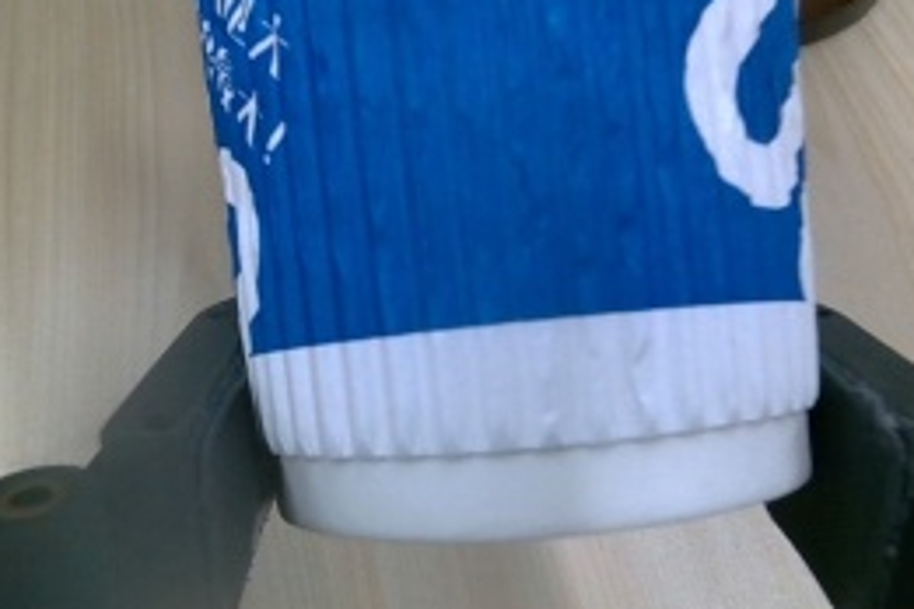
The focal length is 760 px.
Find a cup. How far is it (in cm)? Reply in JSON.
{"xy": [499, 47], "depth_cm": 6.1}
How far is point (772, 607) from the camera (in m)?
0.17
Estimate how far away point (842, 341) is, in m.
0.08
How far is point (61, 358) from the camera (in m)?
0.21
